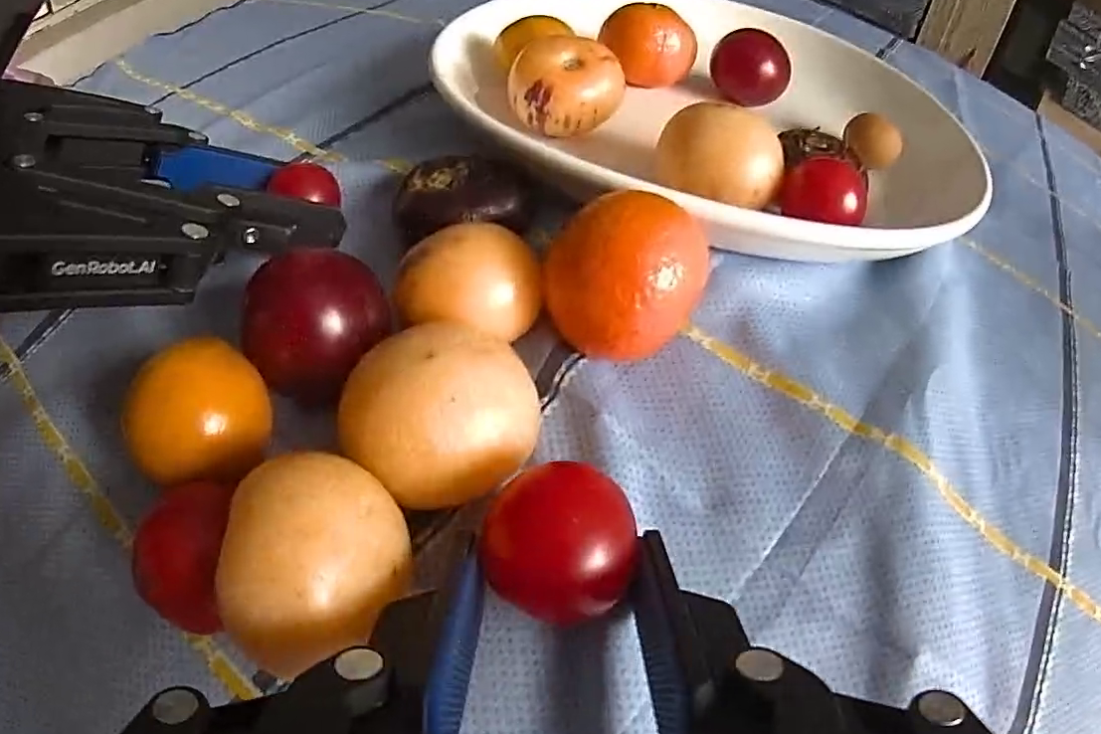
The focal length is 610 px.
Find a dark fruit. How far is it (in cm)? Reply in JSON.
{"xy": [313, 307], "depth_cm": 13.8}
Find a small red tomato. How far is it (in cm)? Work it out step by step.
Pixel: (562, 527)
Edges: (526, 612), (597, 470)
Span in the image = √((597 − 526)² + (612 − 470)²) = 159 px
Physical span ≈ 2.9 cm
Depth = focal length × physical span / span in the image = 610 × 2.9 / 159 = 11.1 cm
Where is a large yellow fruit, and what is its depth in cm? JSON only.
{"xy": [313, 559], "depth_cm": 9.6}
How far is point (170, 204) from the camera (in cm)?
12.3
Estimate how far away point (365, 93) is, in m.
0.275
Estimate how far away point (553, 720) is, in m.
0.113
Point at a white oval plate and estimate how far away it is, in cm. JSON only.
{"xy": [932, 195], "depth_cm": 21.8}
